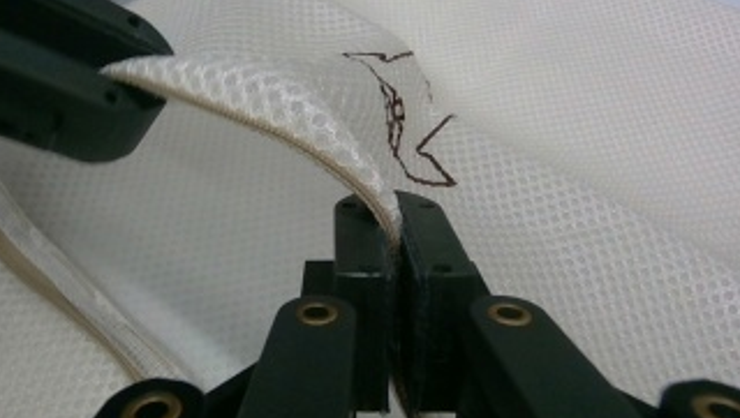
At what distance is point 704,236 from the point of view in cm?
19.0

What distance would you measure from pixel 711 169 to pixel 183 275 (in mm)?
206

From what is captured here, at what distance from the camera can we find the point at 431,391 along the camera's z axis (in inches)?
3.05

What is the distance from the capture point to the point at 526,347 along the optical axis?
0.06 metres

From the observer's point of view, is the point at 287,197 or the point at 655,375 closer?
the point at 655,375

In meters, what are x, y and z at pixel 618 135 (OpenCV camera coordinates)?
(0.104, -0.031, 0.215)

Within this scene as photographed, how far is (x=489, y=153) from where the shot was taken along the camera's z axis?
0.20m

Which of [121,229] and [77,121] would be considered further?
[121,229]

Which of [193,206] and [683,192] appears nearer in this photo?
[193,206]

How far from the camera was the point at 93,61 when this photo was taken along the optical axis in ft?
0.31

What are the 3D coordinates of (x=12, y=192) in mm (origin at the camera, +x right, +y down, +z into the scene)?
(-111, -5, 149)

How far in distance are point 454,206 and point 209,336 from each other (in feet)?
0.31

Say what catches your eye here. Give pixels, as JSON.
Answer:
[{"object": "dark thread squiggle", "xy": [401, 118]}]

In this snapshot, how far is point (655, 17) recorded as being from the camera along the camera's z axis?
261 millimetres

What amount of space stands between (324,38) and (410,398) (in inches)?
6.80

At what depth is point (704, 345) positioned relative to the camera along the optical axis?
0.533 feet

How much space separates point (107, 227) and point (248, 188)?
0.162 feet

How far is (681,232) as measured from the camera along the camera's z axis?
18.9 centimetres
